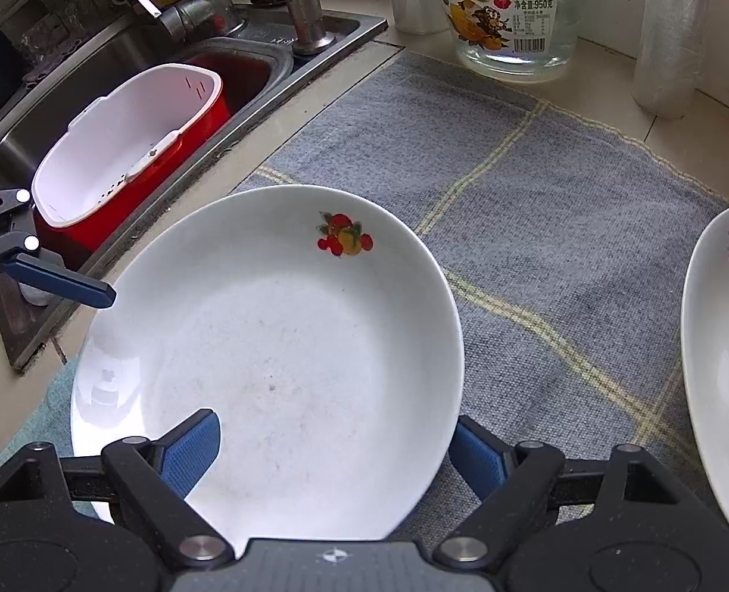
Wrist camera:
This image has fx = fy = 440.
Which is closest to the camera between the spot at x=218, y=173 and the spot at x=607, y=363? The spot at x=607, y=363.
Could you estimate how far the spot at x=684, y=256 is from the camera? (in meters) 0.189 metres.
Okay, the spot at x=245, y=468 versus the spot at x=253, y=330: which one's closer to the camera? The spot at x=245, y=468.
